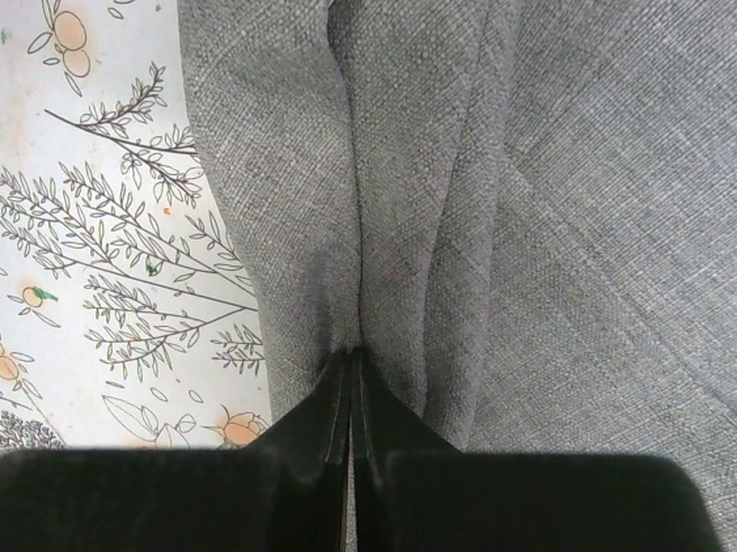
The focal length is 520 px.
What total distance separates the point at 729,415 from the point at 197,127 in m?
0.149

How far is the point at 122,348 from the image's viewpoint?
0.587 ft

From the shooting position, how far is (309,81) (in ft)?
0.374

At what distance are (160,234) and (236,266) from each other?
0.026 meters

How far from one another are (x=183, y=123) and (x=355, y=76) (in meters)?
0.055

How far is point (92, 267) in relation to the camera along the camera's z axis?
6.63 inches

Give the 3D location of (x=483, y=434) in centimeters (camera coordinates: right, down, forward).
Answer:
(3.3, 4.6, 14.8)

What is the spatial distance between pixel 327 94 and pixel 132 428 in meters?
0.150

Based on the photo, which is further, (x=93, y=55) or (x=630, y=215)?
(x=93, y=55)

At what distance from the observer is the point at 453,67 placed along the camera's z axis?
4.26 inches

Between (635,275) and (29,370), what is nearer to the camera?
(635,275)

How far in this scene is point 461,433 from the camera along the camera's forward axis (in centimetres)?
14.5

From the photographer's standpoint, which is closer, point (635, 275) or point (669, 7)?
point (669, 7)

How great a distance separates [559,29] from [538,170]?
29mm

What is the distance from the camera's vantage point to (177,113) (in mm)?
141

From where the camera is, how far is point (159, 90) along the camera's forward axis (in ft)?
0.458

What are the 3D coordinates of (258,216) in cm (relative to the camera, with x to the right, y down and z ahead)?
(-2.6, -1.4, 12.4)

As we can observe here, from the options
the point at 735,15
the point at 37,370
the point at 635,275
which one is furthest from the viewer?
the point at 37,370

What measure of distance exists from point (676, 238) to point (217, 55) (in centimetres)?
11.1

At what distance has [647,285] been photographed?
124 millimetres

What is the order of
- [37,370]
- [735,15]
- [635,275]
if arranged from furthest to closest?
1. [37,370]
2. [635,275]
3. [735,15]

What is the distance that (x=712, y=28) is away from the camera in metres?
0.103

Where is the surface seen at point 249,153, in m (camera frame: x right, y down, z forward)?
(-0.028, -0.028, 0.119)
